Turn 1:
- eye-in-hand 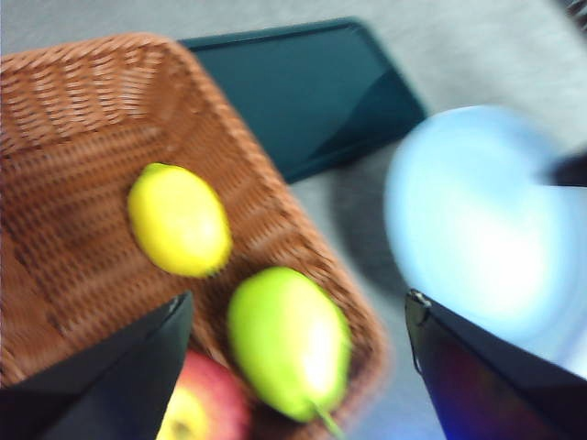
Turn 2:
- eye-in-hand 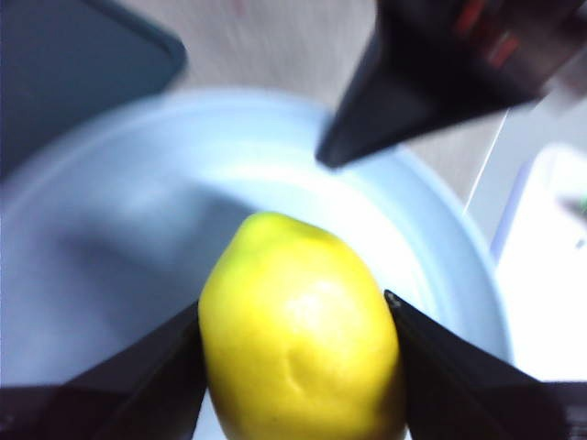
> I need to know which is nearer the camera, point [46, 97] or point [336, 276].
It's point [336, 276].
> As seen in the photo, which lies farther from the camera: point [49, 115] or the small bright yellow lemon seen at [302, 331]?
Point [49, 115] is the farther one.
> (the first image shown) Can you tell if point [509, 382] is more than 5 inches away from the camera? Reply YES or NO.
NO
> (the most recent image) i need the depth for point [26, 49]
Depth: 12.5 inches.
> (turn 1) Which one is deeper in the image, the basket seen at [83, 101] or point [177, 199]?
The basket seen at [83, 101], it's more distant.
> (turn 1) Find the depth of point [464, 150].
Roughly 14.9 inches from the viewpoint.
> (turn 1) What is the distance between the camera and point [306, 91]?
Approximately 16.7 inches.
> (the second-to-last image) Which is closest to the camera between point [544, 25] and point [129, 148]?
I'd say point [129, 148].
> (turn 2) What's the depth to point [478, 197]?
Roughly 13.2 inches from the viewpoint.
